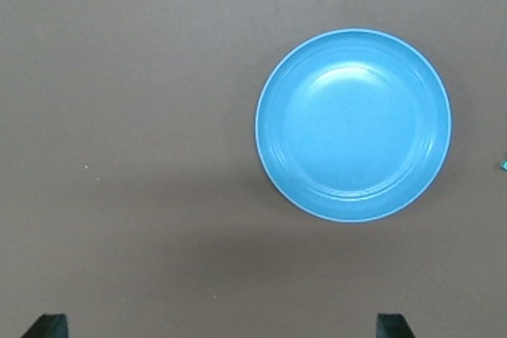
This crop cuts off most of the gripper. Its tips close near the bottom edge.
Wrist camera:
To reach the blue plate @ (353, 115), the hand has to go right.
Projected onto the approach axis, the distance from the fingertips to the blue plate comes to 0.385 m.
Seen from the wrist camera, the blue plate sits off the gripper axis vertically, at 0.043 m up.
